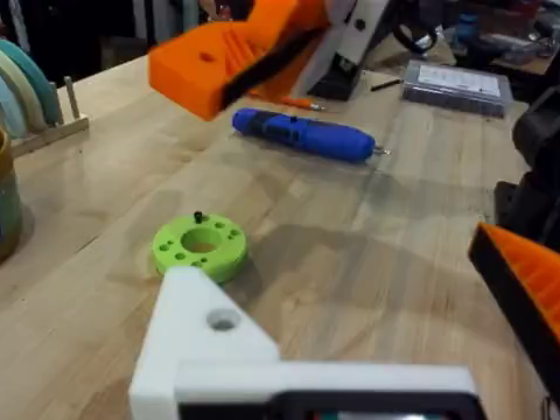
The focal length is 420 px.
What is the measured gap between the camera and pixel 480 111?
0.78 metres

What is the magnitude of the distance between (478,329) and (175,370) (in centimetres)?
32.8

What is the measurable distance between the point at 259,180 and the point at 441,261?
23.4 centimetres

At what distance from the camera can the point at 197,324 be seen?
130mm

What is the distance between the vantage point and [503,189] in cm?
53.2

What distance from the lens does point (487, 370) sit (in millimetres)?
333

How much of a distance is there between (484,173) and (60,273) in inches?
21.36

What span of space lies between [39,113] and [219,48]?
424 millimetres

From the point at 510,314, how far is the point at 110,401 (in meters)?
0.25

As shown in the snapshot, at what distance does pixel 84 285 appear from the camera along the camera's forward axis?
0.37 metres

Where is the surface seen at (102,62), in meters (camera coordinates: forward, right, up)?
(2.276, -0.951, 0.789)

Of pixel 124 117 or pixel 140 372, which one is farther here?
pixel 124 117

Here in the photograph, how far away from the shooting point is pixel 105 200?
474 millimetres

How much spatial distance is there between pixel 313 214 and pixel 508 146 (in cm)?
39.3

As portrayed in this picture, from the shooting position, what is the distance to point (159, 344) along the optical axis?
0.12 m

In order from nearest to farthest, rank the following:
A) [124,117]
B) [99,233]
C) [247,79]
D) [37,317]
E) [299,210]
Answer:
[247,79] → [37,317] → [99,233] → [299,210] → [124,117]

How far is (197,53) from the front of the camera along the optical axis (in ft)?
0.68

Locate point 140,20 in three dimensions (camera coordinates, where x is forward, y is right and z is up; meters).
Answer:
(2.524, -0.826, 1.122)

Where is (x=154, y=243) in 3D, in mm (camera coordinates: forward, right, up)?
(393, -116, -31)

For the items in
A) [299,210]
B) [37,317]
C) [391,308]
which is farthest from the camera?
[299,210]

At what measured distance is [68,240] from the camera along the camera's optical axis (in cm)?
41.5

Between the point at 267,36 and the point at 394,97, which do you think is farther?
the point at 394,97

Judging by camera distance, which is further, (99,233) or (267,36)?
(99,233)
